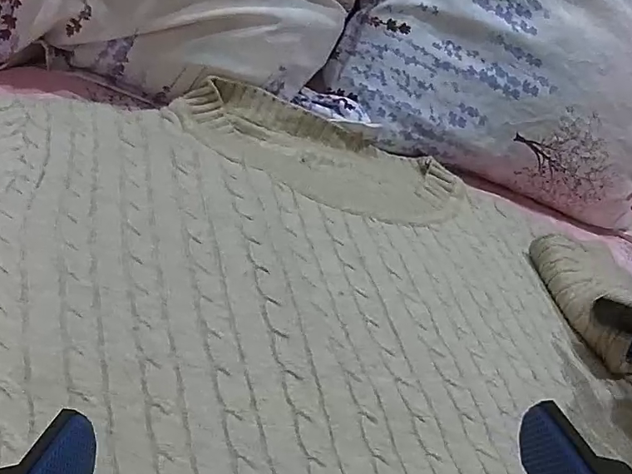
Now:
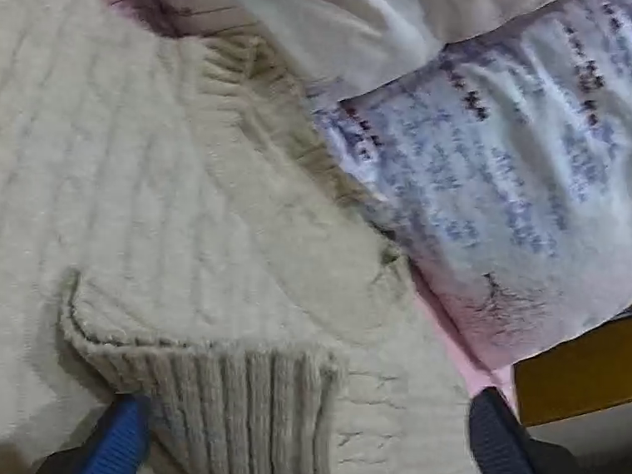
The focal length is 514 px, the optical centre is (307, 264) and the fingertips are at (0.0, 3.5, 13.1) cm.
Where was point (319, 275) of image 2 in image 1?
[360, 192]
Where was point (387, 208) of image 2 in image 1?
[394, 133]
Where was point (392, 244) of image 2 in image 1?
[422, 159]
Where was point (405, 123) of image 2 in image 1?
[362, 71]
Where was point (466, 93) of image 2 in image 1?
[385, 24]
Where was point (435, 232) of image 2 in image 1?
[443, 129]
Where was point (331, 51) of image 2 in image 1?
[260, 54]
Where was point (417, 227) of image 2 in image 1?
[427, 134]
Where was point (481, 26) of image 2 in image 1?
out of view
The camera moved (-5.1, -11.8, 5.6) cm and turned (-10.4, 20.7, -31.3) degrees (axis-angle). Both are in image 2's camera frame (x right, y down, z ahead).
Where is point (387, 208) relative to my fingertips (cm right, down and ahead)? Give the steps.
Match in image 1: (394, 133)
Lens distortion: small
Without the rotation = (394, 133) rotated by (10.4, -20.7, 31.3) degrees = (299, 53)
Parallax in y = 53 - 208 = -155 px
Pixels from centre = 53 - 264 = -211 px
Depth = (focal length · move down - pixels from centre · move ahead) / parallax = (514 · (-11.8) - (-211) · 5.6) / (-155) = (-6065.2 - (-1181.6)) / (-155) = -4883.6 / (-155) = 31.5 cm
Right of the camera = (x - centre x) · depth / focal length = (387 - 307) · 31.5 / 514 = 4.9 cm
Down from the camera = (y - centre y) · depth / focal length = (208 - 264) · 31.5 / 514 = -3.4 cm
Offset = (right, down, depth) - fingertips = (4.9, -3.4, 31.5) - (0.0, 3.5, 13.1) = (4.9, -6.9, 18.4) cm
If I closed now, would that point be between the fingertips? no
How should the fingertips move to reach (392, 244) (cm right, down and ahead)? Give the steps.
Match in image 1: (422, 159)
Lens distortion: small
Without the rotation = (422, 159) rotated by (10.4, -20.7, 31.3) degrees = (307, 94)
Parallax in y = 94 - 244 = -150 px
Pixels from centre = 94 - 264 = -170 px
Depth = (focal length · move down - pixels from centre · move ahead) / parallax = (514 · (-11.8) - (-170) · 5.6) / (-150) = (-6065.2 - (-952)) / (-150) = -5113.2 / (-150) = 34.1 cm
Right of the camera = (x - centre x) · depth / focal length = (392 - 307) · 34.1 / 514 = 5.6 cm
Down from the camera = (y - centre y) · depth / focal length = (244 - 264) · 34.1 / 514 = -1.3 cm
Offset = (right, down, depth) - fingertips = (5.6, -1.3, 34.1) - (0.0, 3.5, 13.1) = (5.6, -4.8, 21.0) cm
If I closed now, would that point be between the fingertips? no
